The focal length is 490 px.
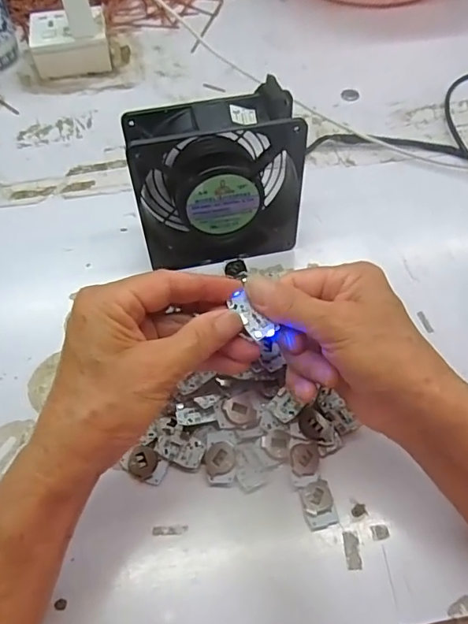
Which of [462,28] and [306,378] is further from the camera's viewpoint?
[462,28]

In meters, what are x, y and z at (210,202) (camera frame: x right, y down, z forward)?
(-0.017, -0.078, 0.351)

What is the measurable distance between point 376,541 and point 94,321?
0.197 m

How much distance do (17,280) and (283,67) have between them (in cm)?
40.6

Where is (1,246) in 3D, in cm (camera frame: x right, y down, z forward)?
(-19.9, -5.6, 41.9)

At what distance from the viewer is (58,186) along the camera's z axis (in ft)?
1.537

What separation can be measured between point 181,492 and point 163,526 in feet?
0.069

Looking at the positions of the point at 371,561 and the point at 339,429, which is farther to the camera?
the point at 339,429

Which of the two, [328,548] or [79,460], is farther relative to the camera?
[328,548]

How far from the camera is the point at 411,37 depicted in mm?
629

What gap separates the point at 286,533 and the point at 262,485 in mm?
29

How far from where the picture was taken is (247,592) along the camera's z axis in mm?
262

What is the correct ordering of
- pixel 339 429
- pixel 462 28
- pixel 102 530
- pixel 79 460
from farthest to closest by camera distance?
pixel 462 28, pixel 339 429, pixel 102 530, pixel 79 460

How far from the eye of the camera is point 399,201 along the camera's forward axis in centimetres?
44.0

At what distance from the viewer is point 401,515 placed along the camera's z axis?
283 millimetres

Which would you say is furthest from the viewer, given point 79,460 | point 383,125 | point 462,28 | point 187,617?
point 462,28

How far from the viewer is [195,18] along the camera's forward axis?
0.672 meters

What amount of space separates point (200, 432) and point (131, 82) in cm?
45.7

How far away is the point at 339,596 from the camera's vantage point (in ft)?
0.849

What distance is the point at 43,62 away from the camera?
57.7cm

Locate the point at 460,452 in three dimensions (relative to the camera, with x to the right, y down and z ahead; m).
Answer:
(0.108, 0.067, 0.233)

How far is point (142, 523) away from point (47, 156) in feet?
1.251

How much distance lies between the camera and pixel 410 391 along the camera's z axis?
0.232 metres
